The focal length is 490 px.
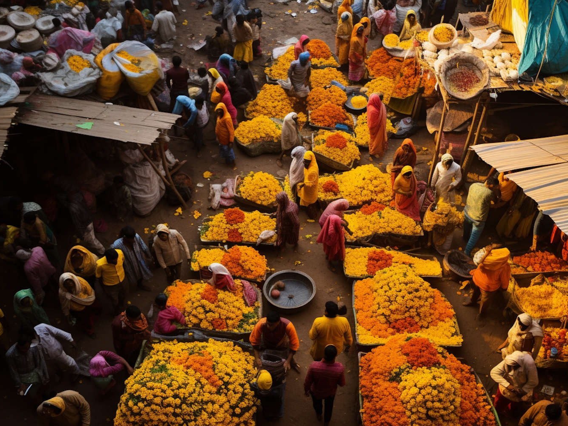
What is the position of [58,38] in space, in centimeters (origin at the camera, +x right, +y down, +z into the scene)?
(-543, -421, 1192)

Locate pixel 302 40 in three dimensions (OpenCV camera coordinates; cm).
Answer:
(56, -517, 1466)

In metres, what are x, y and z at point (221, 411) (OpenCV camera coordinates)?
(-0.87, 2.77, 6.85)

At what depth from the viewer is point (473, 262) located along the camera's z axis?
9.83m

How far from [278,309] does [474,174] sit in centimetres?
652

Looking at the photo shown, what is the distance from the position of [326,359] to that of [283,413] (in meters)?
1.70

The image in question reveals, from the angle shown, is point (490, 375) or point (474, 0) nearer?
point (490, 375)

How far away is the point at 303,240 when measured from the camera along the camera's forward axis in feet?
35.4

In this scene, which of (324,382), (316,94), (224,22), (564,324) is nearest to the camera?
(324,382)

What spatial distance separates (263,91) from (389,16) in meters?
5.63

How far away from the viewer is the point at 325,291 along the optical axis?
975cm

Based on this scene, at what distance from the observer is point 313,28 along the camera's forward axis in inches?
720

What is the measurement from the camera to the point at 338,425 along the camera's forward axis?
766 cm

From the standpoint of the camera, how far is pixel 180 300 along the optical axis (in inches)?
334

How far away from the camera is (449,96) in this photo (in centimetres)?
1089

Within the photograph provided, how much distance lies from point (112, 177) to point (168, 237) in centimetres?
295

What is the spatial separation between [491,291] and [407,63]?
741cm

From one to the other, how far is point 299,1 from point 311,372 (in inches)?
673

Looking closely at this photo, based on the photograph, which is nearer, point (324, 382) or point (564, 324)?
point (324, 382)

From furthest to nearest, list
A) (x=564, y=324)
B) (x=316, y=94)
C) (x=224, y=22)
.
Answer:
(x=224, y=22), (x=316, y=94), (x=564, y=324)

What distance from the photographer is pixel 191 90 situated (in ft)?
44.2

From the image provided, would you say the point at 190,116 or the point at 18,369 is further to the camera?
the point at 190,116

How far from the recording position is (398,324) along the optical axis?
27.4 ft
